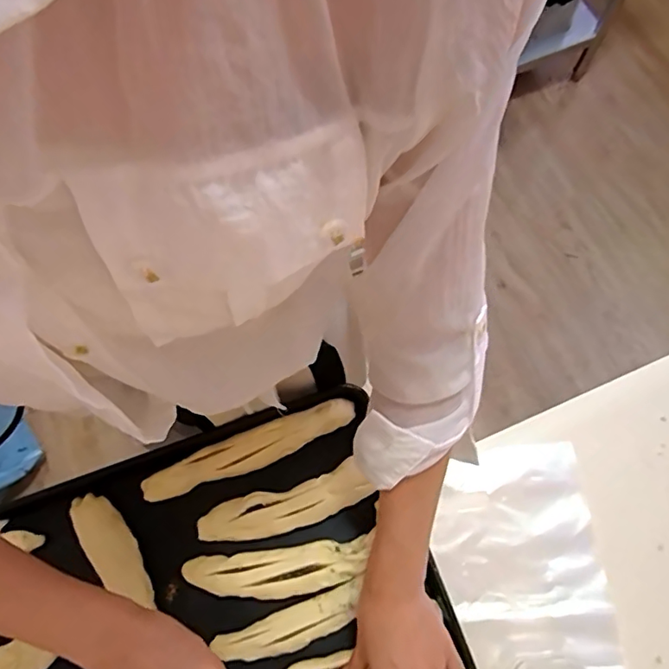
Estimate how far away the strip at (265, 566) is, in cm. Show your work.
Edges: (184, 579), (369, 551)
Real size ≈ 18.3 cm
Size in the image = √((369 - 184)² + (579 - 551)²) = 187 px
Focal length ≈ 530 px
Depth = focal length × real size / size in the image = 530 × 18.3 / 187 = 51.9 cm
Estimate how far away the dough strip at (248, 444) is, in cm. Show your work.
Edges: (143, 493), (354, 410)
Real size ≈ 23.9 cm
Size in the image = √((354 - 143)² + (493 - 410)²) = 227 px
Depth = focal length × real size / size in the image = 530 × 23.9 / 227 = 55.8 cm
